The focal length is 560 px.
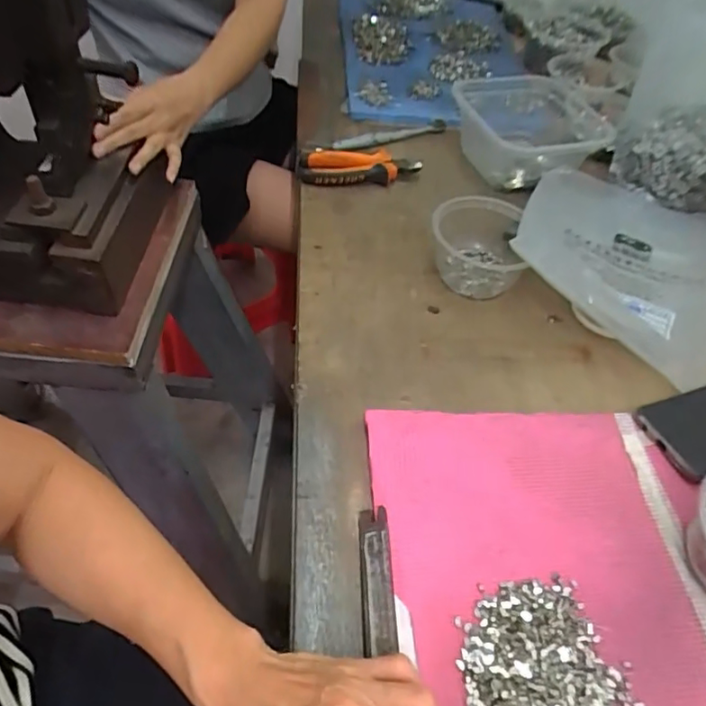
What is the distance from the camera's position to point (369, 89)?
84.4 cm

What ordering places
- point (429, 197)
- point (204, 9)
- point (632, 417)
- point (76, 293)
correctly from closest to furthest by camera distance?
1. point (632, 417)
2. point (76, 293)
3. point (429, 197)
4. point (204, 9)

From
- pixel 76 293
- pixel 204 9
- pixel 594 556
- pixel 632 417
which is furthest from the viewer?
pixel 204 9

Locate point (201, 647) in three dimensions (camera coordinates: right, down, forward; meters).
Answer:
(-0.091, 0.177, 0.335)

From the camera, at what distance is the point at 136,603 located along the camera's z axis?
1.144 ft

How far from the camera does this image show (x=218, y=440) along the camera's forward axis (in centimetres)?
124.2

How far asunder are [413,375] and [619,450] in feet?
0.608

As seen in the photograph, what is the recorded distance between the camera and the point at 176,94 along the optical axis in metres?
0.644

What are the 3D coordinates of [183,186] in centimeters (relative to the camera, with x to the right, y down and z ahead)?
(-21.5, -21.0, 70.8)

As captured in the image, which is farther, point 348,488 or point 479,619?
point 348,488

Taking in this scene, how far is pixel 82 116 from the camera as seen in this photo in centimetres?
53.9

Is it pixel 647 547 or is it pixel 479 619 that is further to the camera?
pixel 647 547

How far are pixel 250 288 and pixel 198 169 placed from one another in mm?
654

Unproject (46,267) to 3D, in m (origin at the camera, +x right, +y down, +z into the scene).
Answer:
(-0.292, -0.082, 0.532)

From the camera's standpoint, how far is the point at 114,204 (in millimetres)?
564

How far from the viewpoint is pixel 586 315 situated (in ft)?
1.784

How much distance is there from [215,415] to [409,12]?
87.8 cm

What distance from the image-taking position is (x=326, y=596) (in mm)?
388

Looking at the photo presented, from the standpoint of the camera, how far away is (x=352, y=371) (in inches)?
20.34

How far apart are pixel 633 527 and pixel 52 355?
54.1 cm

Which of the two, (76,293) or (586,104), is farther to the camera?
(586,104)

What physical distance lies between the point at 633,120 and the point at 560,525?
21.54 inches

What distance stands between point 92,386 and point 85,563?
0.897ft
